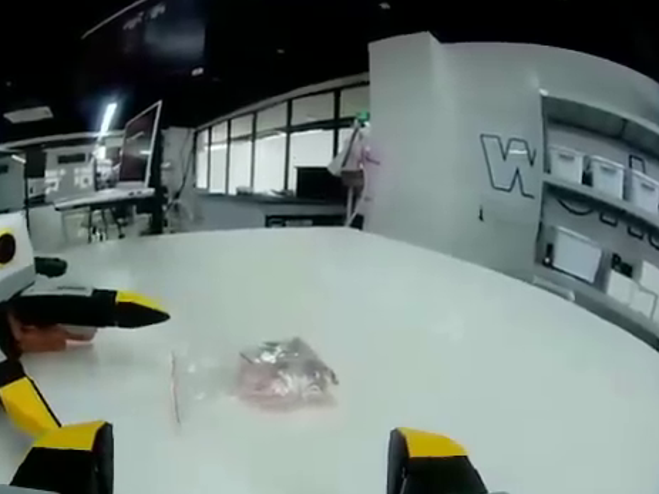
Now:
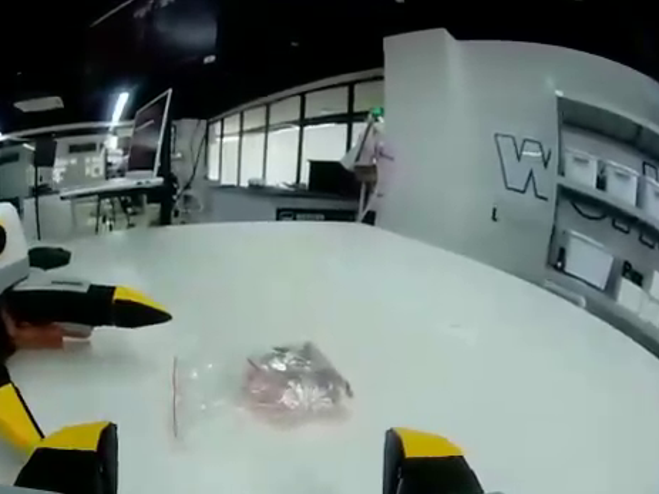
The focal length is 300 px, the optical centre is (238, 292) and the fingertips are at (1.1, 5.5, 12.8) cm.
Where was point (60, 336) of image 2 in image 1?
[63, 339]
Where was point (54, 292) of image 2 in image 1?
[60, 296]
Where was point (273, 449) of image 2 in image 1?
[267, 434]
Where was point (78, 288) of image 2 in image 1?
[83, 292]
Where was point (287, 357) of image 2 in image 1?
[277, 351]
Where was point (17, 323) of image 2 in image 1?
[23, 327]
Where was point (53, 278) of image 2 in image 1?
[58, 284]
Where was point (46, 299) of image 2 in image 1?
[52, 303]
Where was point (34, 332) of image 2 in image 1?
[38, 335]
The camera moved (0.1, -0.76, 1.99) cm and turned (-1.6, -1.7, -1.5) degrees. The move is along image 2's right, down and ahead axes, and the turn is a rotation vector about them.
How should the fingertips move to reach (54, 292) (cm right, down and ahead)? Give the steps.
Same point in image 1: (60, 296)
Lens distortion: noticeable, but triangulation still works here
Corrected for the turn = (60, 296) rotated by (1.6, 1.7, 1.5) degrees = (72, 283)
Disparity in x = 72 − 54 = 18 px
Pixels from centre = 72 − 238 = -166 px
Depth = (focal length × move right − pixels from centre × move ahead) / disparity = (300 × 0.1 − (-166) × 1.99) / 18 = (30 − (-330.34)) / 18 = 360.34 / 18 = 20.0 cm
Right of the camera ≈ -14.1 cm
Down from the camera ≈ 0.0 cm
Offset = (right, down, depth) − fingertips = (-14.1, 0.0, 20.0) − (1.1, 5.5, 12.8) = (-15.2, -5.5, 7.2) cm
Would closing now pinch that exact spot? no
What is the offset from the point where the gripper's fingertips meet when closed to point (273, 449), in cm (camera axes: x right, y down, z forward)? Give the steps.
Same point in image 1: (267, 434)
Lens distortion: too large to triangulate
Estimated depth ≈ 16.8 cm
Right of the camera ≈ 2.2 cm
Down from the camera ≈ 9.8 cm
Offset = (right, down, depth) − fingertips = (2.2, 9.8, 16.8) − (1.1, 5.5, 12.8) = (1.1, 4.3, 4.0) cm
Would closing now pinch that exact spot? no
